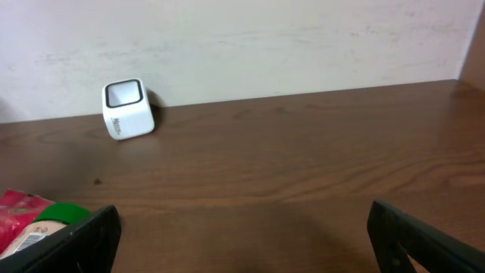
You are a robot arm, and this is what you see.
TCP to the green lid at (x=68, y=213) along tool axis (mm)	120
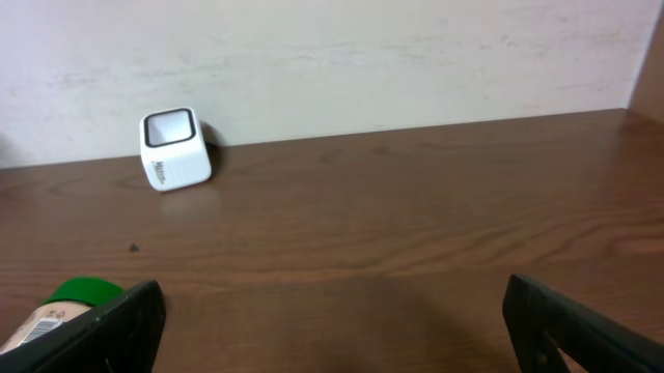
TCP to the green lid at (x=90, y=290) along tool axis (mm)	121
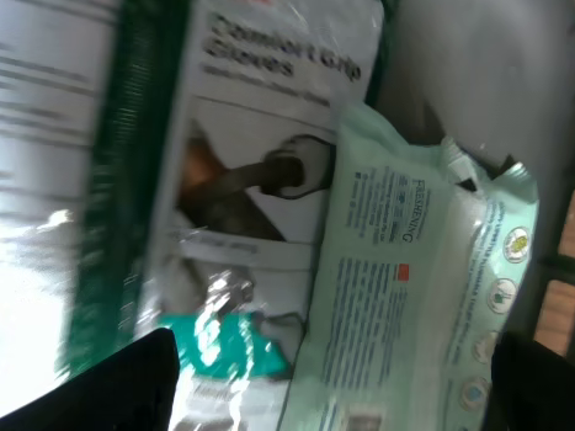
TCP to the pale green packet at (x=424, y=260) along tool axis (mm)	38
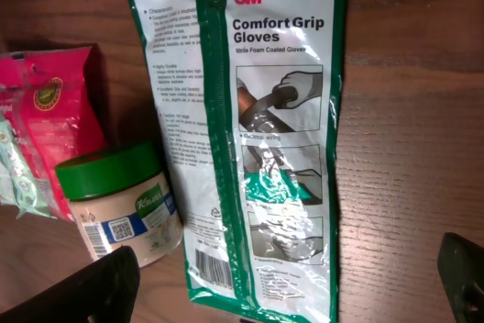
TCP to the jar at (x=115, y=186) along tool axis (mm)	96
